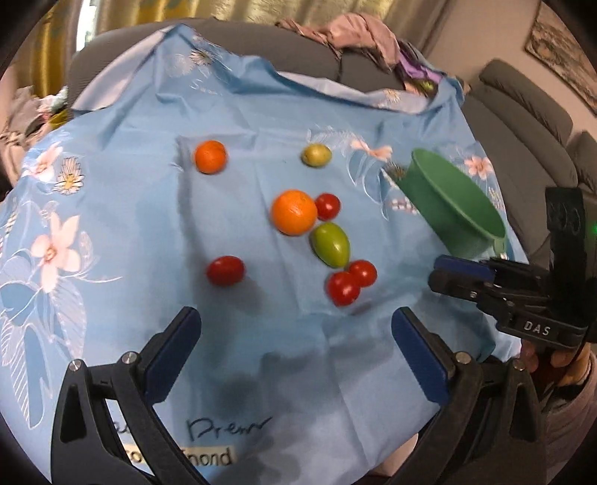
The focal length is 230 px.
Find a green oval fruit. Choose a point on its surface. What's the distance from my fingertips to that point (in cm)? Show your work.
Where the fingertips would meet: at (298, 303), depth ≈ 13.1 cm
Green oval fruit: at (331, 243), depth ≈ 21.1 cm
Forward = object depth - fingertip depth = 21.1 - 13.1 = 8.0 cm
Right of the fingertips ≈ 3.0 cm
Down from the fingertips ≈ -3.5 cm
Total distance = sqrt(forward^2 + right^2 + down^2) = sqrt(8.0^2 + 3.0^2 + (-3.5)^2) = 9.2 cm
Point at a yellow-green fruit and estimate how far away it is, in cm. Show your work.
Pixel: (317, 155)
Opposite edges: (306, 146), (326, 165)
Size in the image = sqrt((326 - 306)^2 + (165 - 146)^2) = 28 px
Actual size ≈ 4.0 cm
Depth = focal length * actual size / size in the image = 230 * 4.0 / 28 = 32.9 cm
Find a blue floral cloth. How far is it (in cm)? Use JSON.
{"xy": [111, 193], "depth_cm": 18.8}
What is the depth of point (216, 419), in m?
0.110
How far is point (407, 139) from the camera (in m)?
0.579
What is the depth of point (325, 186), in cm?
30.6
